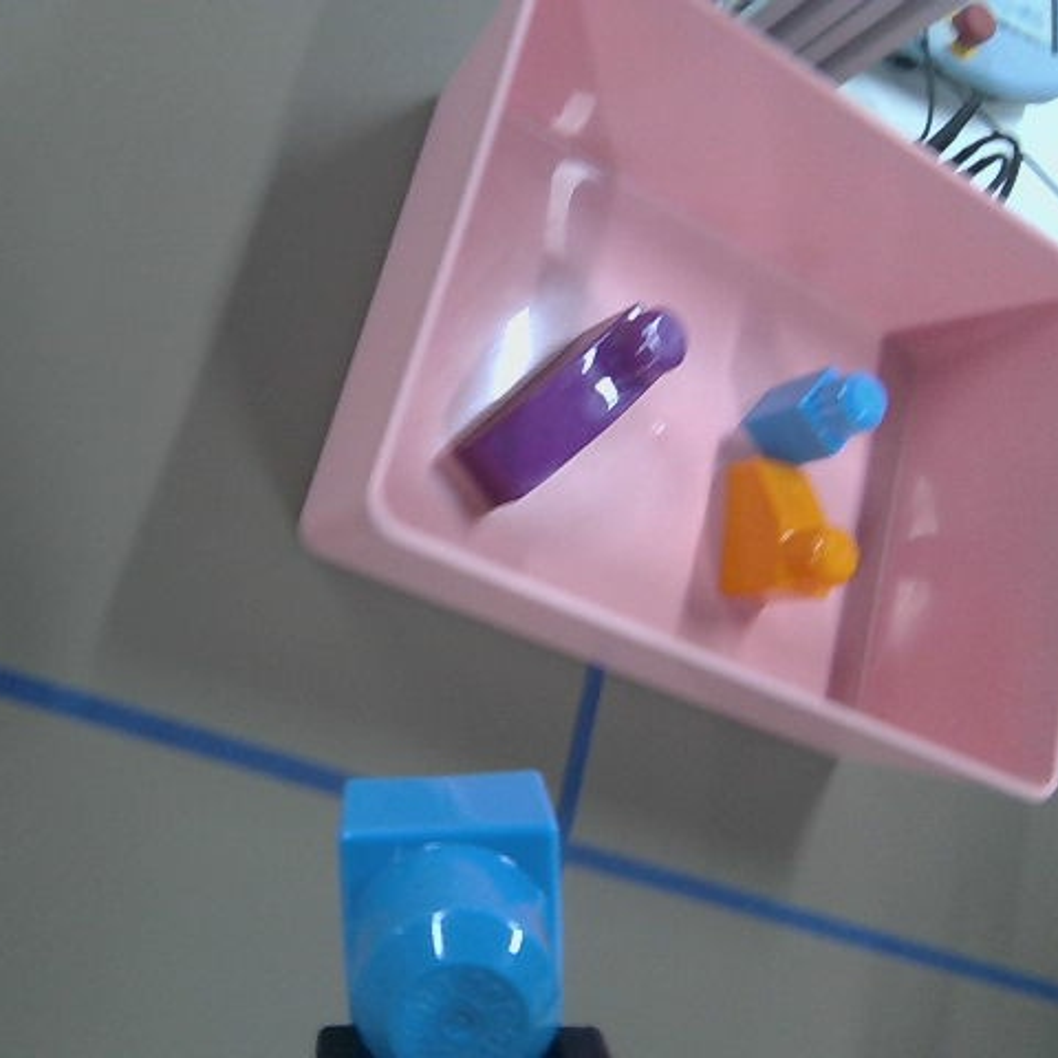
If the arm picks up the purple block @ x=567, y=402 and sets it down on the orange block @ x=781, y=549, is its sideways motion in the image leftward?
No

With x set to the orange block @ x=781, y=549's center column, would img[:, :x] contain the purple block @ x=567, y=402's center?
Yes

